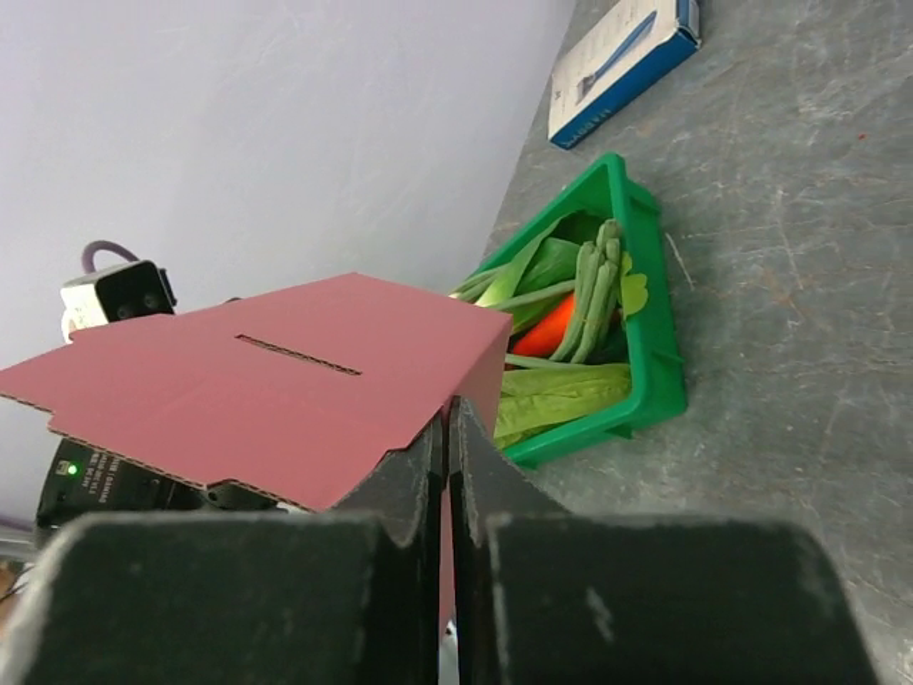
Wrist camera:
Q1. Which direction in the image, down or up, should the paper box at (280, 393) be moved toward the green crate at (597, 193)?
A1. up

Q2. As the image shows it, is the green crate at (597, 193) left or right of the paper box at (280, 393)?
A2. right

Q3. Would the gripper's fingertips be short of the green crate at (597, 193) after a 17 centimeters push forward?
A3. yes

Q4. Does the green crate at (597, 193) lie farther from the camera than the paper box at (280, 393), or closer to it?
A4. farther

